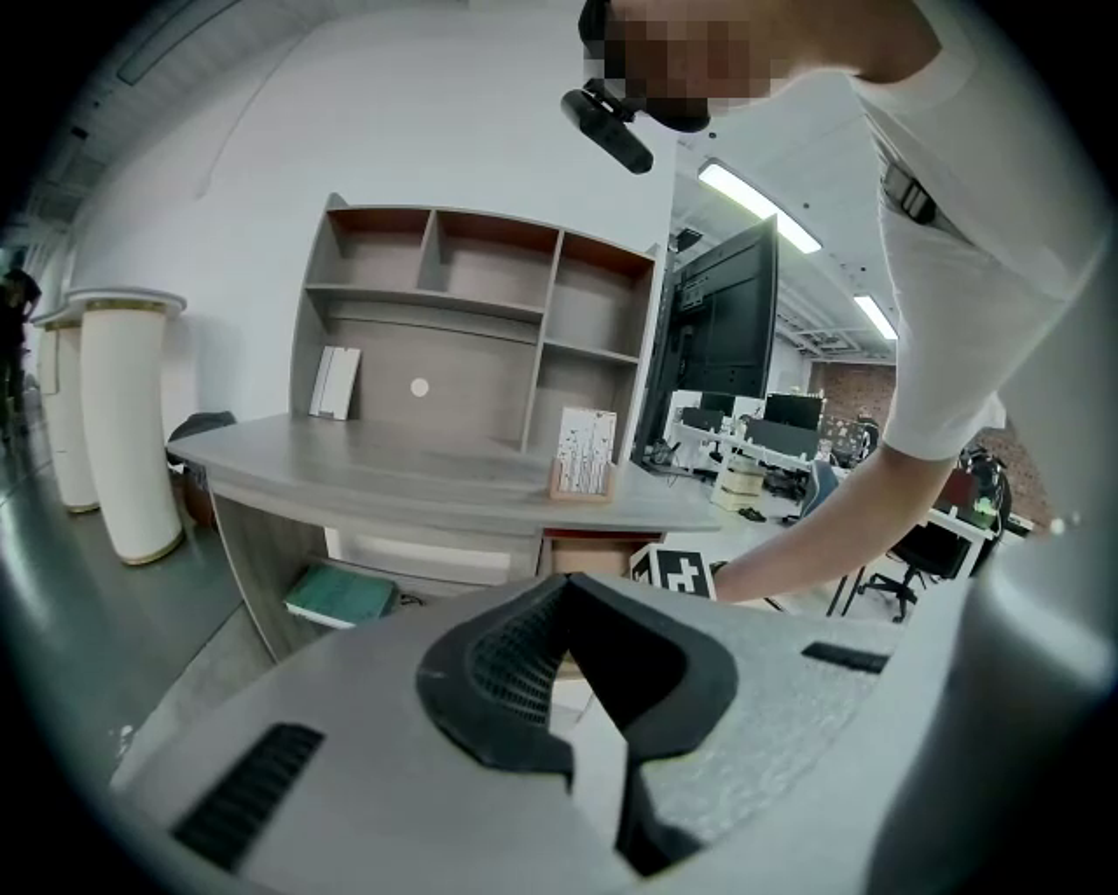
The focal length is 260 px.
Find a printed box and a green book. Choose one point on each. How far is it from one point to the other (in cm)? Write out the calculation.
Printed box: pixel (584, 457), depth ≈ 41.4 cm
Green book: pixel (343, 596), depth ≈ 49.8 cm
Gap in the image plane ≈ 69.5 cm
Depth gap = 49.8 - 41.4 = 8.4 cm
Straight-line distance = √(gap in the image plane² + depth gap²) = √(69.5² + 8.4²) = 70.0 cm
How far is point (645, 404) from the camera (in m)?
1.196
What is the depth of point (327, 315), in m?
0.547
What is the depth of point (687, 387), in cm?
111.8
